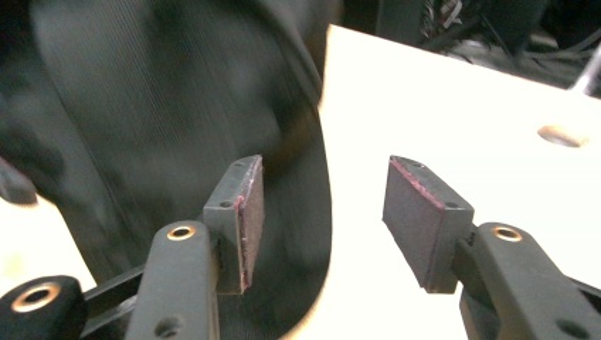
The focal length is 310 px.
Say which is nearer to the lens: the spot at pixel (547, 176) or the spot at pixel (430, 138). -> The spot at pixel (547, 176) is the nearer one.
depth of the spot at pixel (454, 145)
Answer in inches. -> About 13.4 inches from the camera.
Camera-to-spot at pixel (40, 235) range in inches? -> 12.5 inches from the camera.
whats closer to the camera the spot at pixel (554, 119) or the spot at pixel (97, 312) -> The spot at pixel (97, 312) is nearer.
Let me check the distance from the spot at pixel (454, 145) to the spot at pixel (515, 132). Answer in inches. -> Close to 2.8 inches.
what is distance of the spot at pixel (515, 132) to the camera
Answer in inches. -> Close to 13.5 inches.
